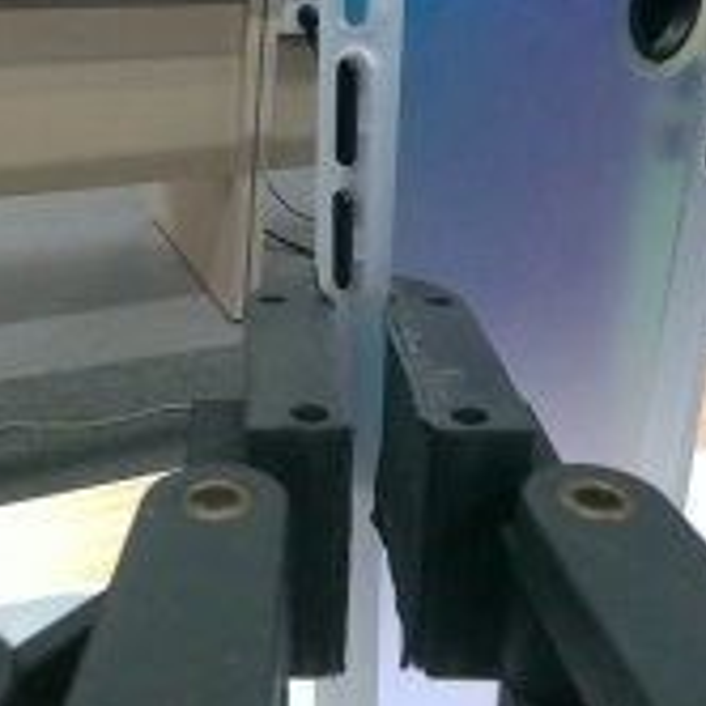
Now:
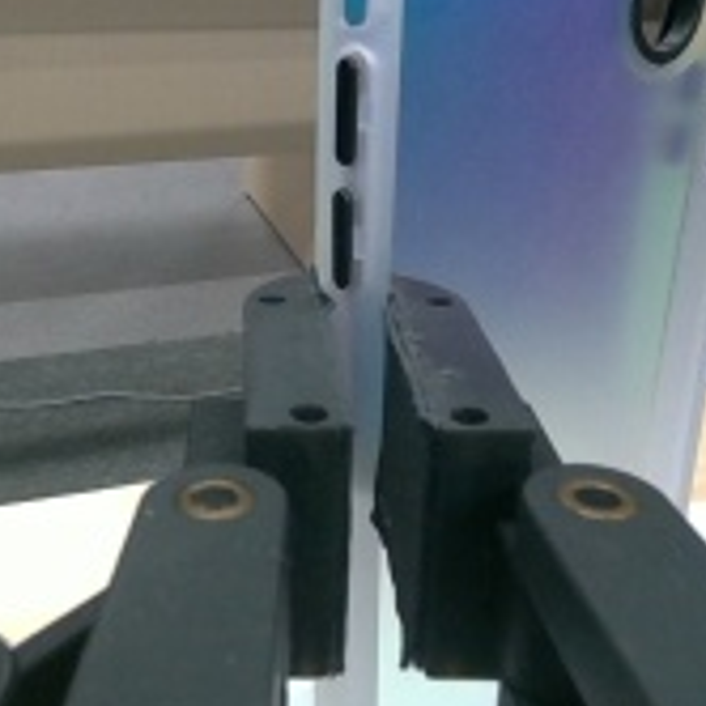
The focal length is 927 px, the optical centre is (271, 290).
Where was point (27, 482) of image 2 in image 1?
out of view
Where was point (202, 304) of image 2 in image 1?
[107, 330]
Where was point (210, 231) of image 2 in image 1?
[117, 258]
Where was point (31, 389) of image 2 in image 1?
out of view
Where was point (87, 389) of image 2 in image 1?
out of view
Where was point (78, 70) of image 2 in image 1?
out of view
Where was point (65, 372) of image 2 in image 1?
out of view
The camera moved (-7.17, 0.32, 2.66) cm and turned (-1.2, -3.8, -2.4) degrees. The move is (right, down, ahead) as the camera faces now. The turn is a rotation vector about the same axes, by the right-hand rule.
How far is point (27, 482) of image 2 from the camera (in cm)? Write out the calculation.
In image 1: out of view, so can't triangulate
Depth by eye ≈ 138.5 cm
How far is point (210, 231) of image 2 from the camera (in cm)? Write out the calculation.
In image 1: (117, 258)
Lens distortion: small
Corrected for the turn = (117, 258) rotated by (1.2, 3.8, 2.4) degrees = (181, 234)
Shift in x = 181 - 210 = -29 px
Pixels from centre = 181 - 271 = -90 px
Depth = (focal length × move right - pixels from centre × move ahead) / shift = (927 × (-7.17) - (-90) × 2.66) / (-29) = (-6646.59 - (-239.4)) / (-29) = -6407.19 / (-29) = 220.9 cm
